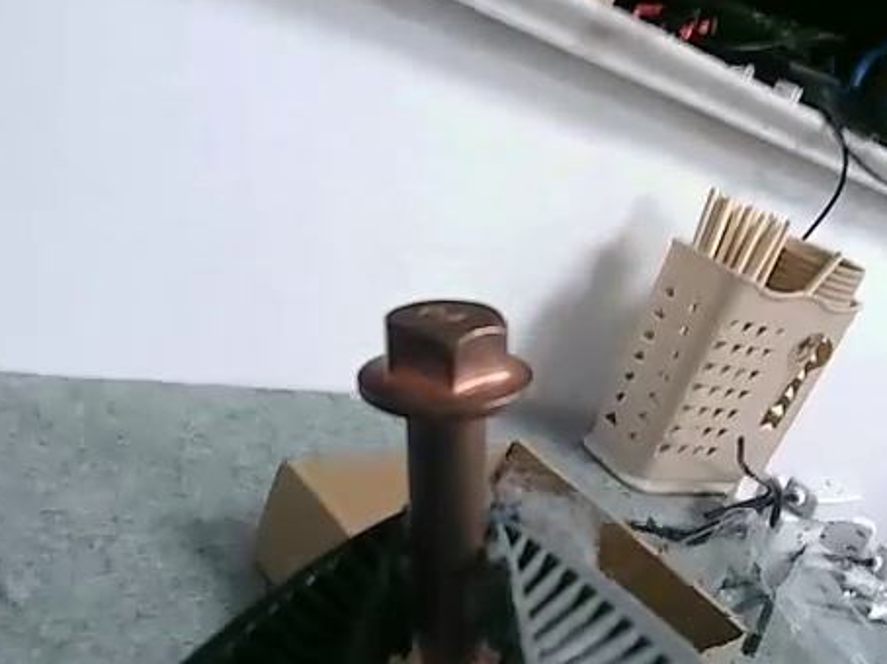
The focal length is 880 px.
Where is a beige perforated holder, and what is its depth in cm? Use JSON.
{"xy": [723, 360], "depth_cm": 59.8}
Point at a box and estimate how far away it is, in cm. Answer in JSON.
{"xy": [325, 497], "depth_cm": 33.9}
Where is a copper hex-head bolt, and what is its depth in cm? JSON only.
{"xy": [446, 373], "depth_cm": 10.0}
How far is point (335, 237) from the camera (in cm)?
50.4
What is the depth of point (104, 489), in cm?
38.0
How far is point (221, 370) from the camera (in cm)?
50.4
